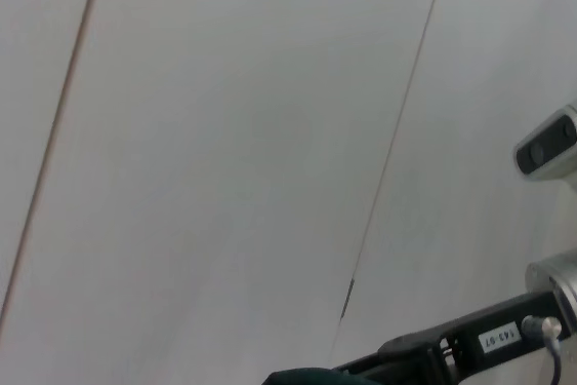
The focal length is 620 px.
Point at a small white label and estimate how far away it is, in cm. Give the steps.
Position in the image: (498, 339)
Endpoints: (480, 345), (518, 330)
Size in pixels = √((518 - 480)² + (345 - 330)²) = 41 px
Actual size ≈ 2.8 cm
Depth = focal length × actual size / size in pixels = 620 × 2.8 / 41 = 42.3 cm
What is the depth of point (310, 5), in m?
0.481
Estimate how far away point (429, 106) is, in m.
0.687
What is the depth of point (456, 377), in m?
0.424
